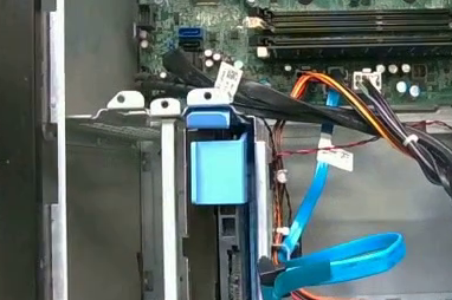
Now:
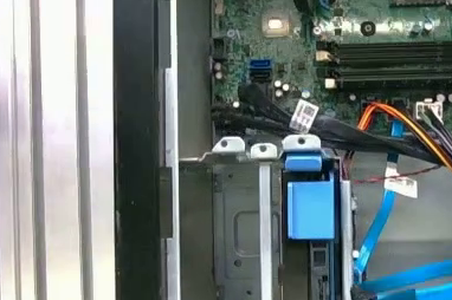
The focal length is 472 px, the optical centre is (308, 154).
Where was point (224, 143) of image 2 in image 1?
[121, 98]
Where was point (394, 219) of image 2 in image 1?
[331, 196]
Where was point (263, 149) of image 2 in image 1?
[165, 105]
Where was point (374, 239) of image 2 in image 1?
[307, 215]
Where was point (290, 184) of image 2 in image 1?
[194, 144]
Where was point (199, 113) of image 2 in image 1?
[118, 82]
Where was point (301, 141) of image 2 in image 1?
[207, 95]
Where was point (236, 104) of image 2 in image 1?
[163, 75]
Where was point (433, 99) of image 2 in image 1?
[372, 70]
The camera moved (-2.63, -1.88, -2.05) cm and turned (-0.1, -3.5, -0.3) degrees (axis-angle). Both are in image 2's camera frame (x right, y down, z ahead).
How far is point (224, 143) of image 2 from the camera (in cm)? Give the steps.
Match in image 1: (121, 98)
Lens distortion: small
With the camera's turn undone = (121, 98) rotated by (0.1, 3.5, 0.3) degrees = (154, 98)
Disparity in x = 154 - 224 = -70 px
Pixels from centre = 154 - 308 = -154 px
Depth = (focal length · move right - pixels from centre · move ahead) / disparity = (472 · (-2.63) - (-154) · (-2.05)) / (-70) = (-1241.36 - 315.7) / (-70) = -1557.06 / (-70) = 22.2 cm
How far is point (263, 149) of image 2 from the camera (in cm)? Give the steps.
Match in image 1: (165, 105)
Lens distortion: small
With the camera's turn undone = (165, 105) rotated by (0.1, 3.5, 0.3) degrees = (196, 104)
Disparity in x = 196 - 263 = -67 px
Pixels from centre = 196 - 308 = -112 px
Depth = (focal length · move right - pixels from centre · move ahead) / disparity = (472 · (-2.63) - (-112) · (-2.05)) / (-67) = (-1241.36 - 229.6) / (-67) = -1470.96 / (-67) = 22.0 cm
